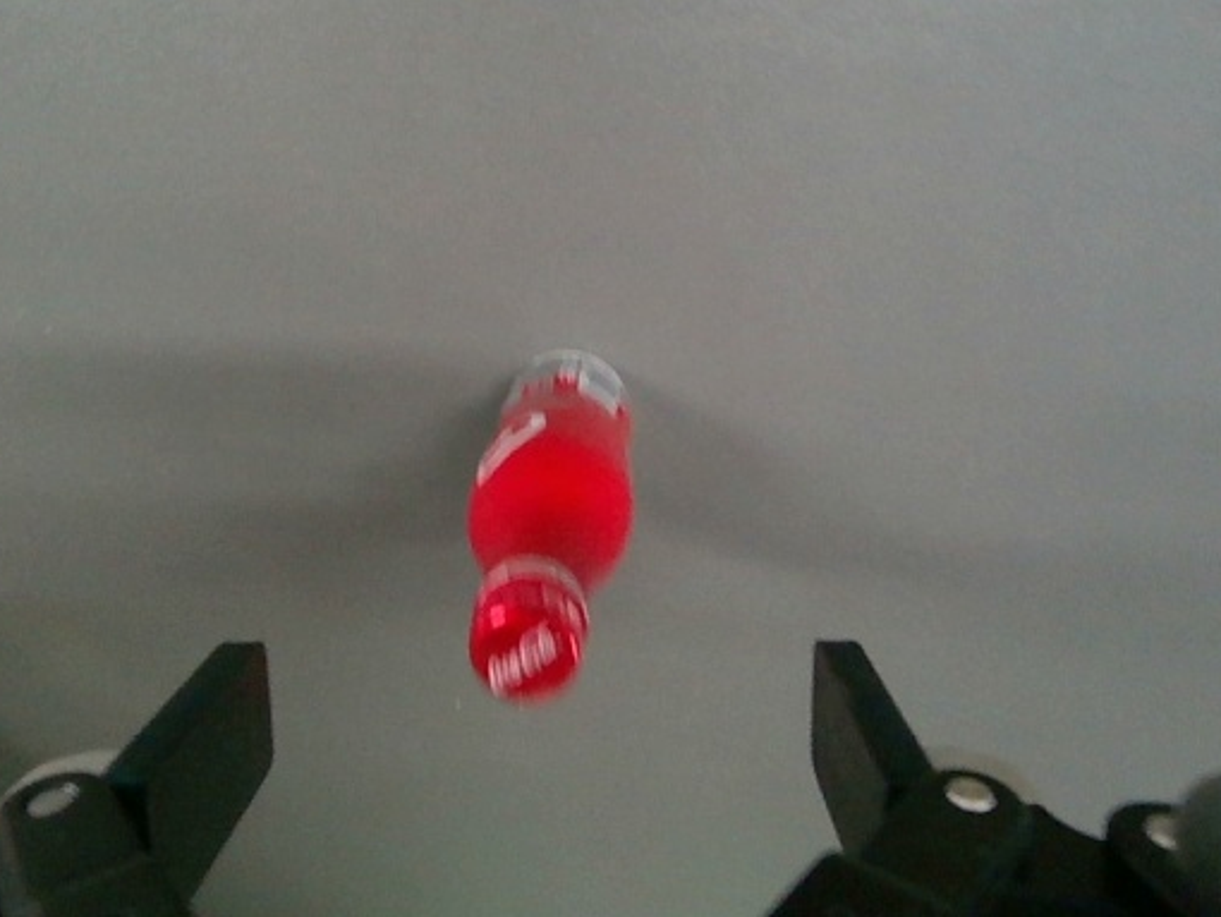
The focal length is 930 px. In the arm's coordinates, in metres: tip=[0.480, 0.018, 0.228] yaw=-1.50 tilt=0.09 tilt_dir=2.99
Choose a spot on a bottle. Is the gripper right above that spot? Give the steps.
Bottle: pixel (547, 515)
Where the gripper would land: (565, 429)
Offset right in the picture ≈ -0.004 m
Offset up in the picture ≈ -0.011 m
Picture right, in the arm's axes = (cos(yaw), sin(yaw)) = (cos(-1.50), sin(-1.50)) = (0.071, -0.997)
Picture up, in the arm's axes = (-sin(yaw), cos(yaw)) = (0.997, 0.071)
Move = offset right * picture right + offset up * picture up = -0.004 * (0.071, -0.997) + (-0.011) * (0.997, 0.071) = (-0.011, 0.003) m
Target = tip + move = (0.480, 0.018) + (-0.011, 0.003) = (0.469, 0.021) m
Length of the move = sqrt((-0.011)^2 + 0.003^2) = 0.011 m
Lined up (within 0.02 m)? 0.011 < 0.02, so yes
